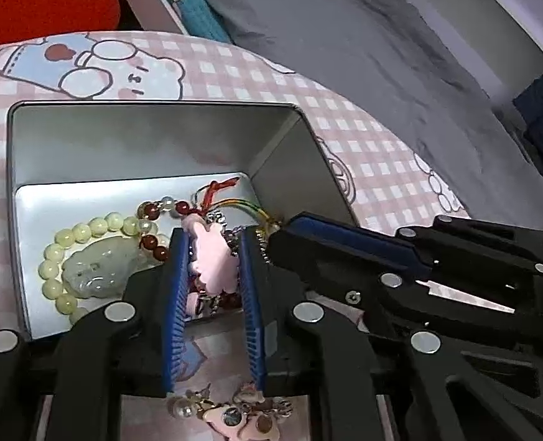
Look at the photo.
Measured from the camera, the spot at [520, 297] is 0.132 metres away.
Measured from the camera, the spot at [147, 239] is 0.181 metres away.
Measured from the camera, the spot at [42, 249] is 0.160 metres away.
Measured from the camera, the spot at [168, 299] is 0.087 metres away.
